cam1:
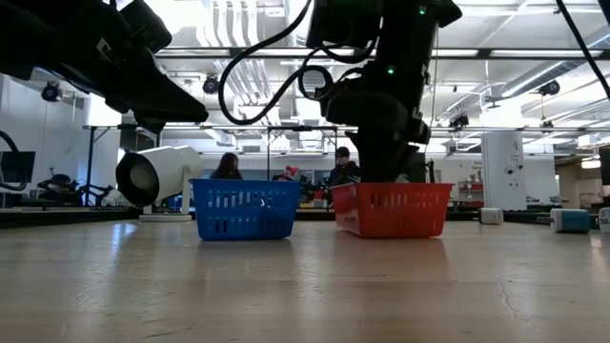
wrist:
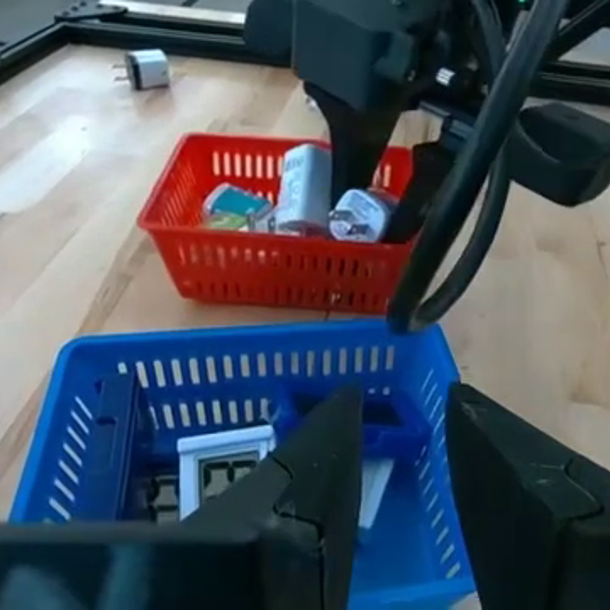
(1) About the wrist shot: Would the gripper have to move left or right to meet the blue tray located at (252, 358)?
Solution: left
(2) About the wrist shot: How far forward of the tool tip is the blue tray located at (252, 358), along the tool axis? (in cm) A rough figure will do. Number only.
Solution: 11
